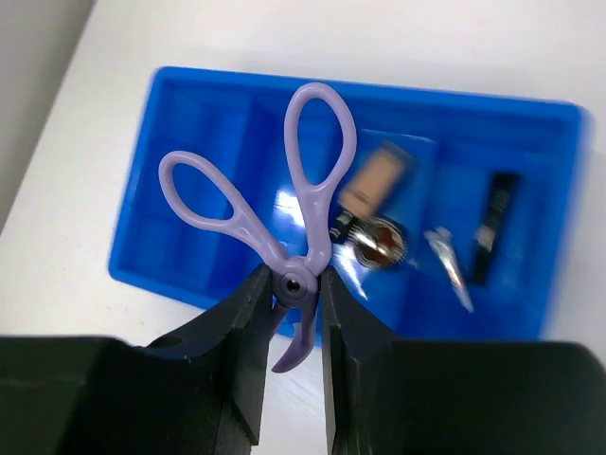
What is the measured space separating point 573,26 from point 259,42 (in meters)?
0.29

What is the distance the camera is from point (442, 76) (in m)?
0.34

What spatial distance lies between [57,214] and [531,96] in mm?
550

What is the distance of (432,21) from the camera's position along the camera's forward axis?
1.142 feet

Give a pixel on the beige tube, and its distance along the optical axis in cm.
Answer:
(379, 180), 31.7 cm

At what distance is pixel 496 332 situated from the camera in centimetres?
30.4

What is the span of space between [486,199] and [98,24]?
20.52 inches

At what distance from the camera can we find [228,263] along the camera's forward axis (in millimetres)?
360

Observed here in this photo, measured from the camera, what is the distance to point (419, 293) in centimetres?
32.6

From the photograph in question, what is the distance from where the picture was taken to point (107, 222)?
44.8 centimetres

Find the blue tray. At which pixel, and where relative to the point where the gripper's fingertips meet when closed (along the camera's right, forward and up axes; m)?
(151, 275), offset (-0.140, 0.190, -0.027)

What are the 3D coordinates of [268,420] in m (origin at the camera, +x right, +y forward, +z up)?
(-0.042, 0.363, -0.192)

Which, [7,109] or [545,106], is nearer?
[545,106]

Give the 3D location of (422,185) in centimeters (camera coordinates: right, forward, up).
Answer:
(10.0, 33.2, 3.5)

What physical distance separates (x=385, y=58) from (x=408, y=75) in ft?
0.10

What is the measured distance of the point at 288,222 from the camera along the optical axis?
370mm

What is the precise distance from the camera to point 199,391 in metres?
0.05

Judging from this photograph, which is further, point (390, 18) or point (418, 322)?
point (390, 18)

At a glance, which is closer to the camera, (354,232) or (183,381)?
(183,381)
